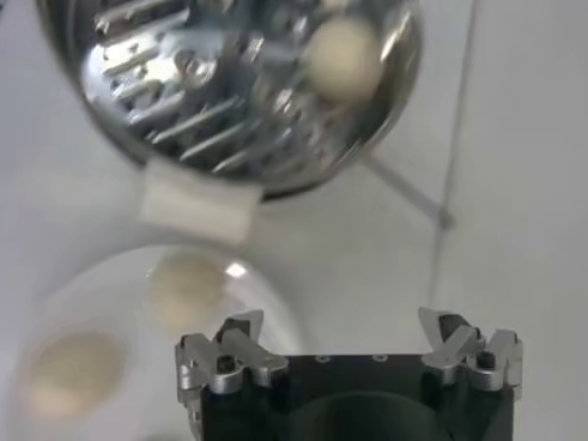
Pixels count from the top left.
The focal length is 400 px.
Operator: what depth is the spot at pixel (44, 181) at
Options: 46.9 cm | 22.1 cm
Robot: 46.9 cm
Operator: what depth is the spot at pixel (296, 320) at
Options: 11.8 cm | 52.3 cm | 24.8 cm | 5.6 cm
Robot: 52.3 cm
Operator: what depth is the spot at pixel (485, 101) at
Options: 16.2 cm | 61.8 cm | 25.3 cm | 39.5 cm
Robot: 61.8 cm
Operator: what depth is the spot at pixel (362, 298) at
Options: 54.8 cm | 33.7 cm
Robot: 54.8 cm
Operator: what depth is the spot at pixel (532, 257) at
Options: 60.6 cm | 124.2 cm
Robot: 60.6 cm
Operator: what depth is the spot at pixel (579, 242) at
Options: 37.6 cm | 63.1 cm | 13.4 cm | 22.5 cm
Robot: 63.1 cm
